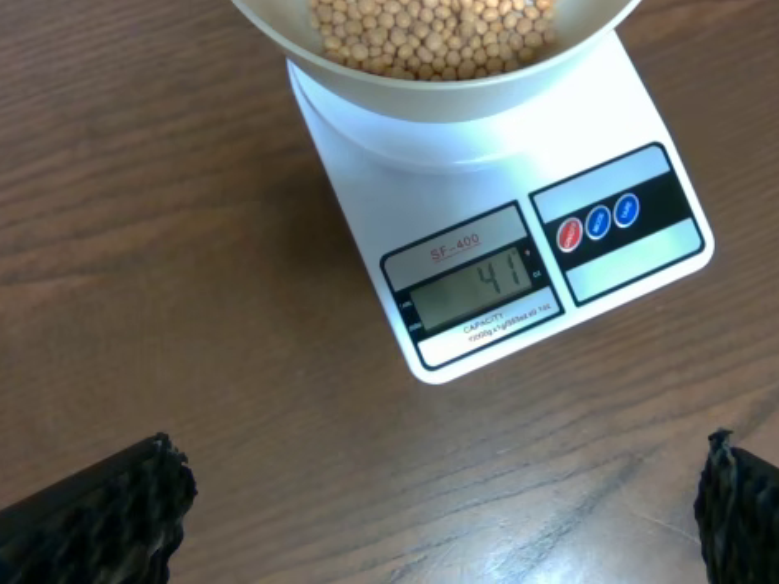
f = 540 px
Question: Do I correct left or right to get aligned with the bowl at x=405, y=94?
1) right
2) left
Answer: 2) left

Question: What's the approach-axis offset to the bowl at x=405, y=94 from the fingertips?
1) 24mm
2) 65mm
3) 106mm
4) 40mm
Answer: 3) 106mm

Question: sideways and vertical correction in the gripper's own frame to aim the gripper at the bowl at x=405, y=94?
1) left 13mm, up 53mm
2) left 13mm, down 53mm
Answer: 1) left 13mm, up 53mm

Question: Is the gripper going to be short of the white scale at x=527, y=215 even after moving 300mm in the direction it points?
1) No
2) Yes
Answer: 1) No

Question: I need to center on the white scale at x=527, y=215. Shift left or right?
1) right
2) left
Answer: 1) right

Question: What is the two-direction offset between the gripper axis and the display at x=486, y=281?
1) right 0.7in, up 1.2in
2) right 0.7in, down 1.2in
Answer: 2) right 0.7in, down 1.2in

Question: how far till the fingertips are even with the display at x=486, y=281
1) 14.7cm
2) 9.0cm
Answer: 1) 14.7cm

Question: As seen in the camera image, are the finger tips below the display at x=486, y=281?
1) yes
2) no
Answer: 1) yes

